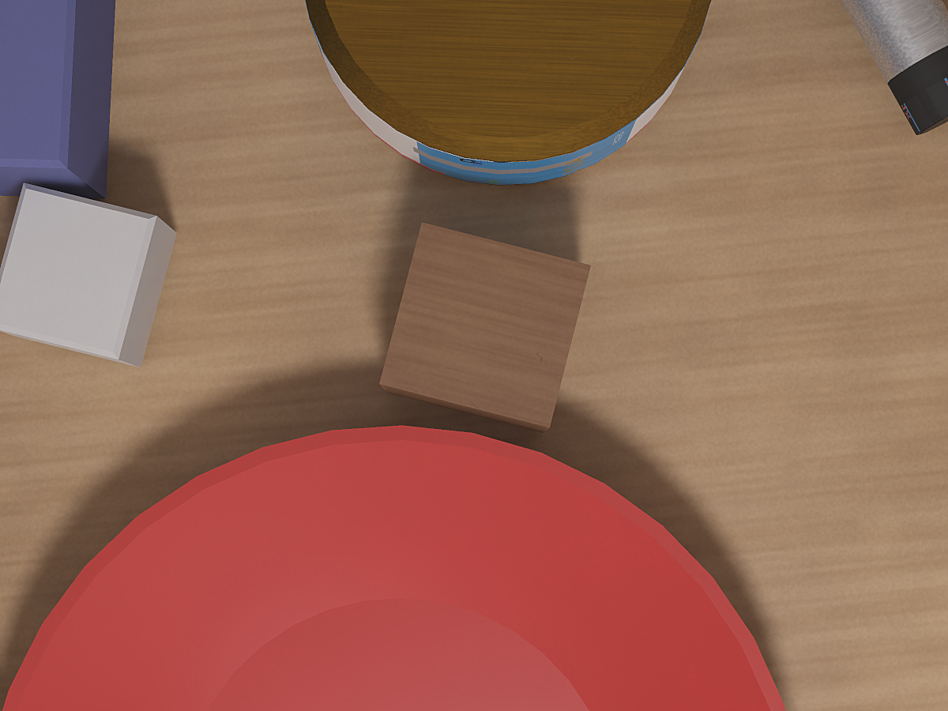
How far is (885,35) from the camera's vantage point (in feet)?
1.172

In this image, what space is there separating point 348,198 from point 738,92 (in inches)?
3.53

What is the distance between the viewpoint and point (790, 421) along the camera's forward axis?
36.6 cm

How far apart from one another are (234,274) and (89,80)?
0.052m

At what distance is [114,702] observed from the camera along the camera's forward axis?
34.8cm

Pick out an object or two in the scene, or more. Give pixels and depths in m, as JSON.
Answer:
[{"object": "block", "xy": [83, 274], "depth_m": 0.343}]

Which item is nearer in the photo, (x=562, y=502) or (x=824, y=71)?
(x=562, y=502)

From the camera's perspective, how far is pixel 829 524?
1.195 feet

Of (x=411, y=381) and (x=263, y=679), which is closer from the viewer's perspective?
(x=411, y=381)

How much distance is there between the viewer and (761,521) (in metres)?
0.364

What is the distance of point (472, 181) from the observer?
1.195 feet

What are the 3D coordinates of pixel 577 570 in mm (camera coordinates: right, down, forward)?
(22, 45, 349)

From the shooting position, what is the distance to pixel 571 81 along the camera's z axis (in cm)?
33.6

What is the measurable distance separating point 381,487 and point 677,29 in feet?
0.365

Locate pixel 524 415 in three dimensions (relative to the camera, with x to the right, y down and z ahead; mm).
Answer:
(10, 12, 335)

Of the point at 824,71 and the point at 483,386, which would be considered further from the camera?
the point at 824,71

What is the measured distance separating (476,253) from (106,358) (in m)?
0.085

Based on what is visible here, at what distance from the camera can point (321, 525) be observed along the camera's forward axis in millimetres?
351
